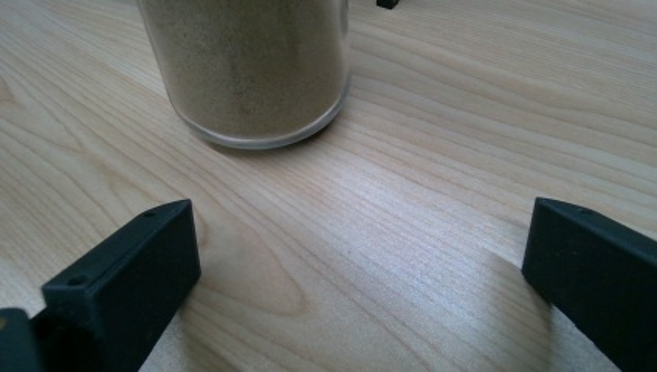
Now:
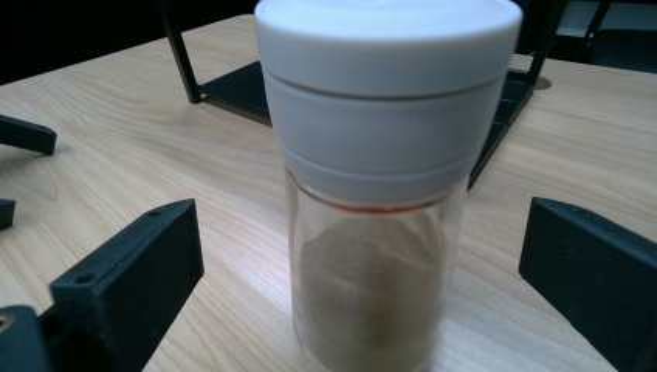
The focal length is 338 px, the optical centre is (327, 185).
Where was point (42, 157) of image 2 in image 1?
out of view
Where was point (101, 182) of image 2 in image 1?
out of view
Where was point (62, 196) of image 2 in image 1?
out of view
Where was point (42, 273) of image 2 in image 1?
out of view
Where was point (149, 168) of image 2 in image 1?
[53, 30]
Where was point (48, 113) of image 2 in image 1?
out of view
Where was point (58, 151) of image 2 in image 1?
out of view
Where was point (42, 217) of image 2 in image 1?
out of view
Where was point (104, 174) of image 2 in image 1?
out of view
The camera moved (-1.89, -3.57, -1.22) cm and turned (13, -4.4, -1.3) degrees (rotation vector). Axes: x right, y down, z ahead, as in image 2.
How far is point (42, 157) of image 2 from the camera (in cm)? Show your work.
Match in image 1: out of view, so can't triangulate
Depth by eye ≈ 26.3 cm
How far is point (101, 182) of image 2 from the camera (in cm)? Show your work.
Match in image 1: out of view, so can't triangulate
Depth by eye ≈ 23.7 cm
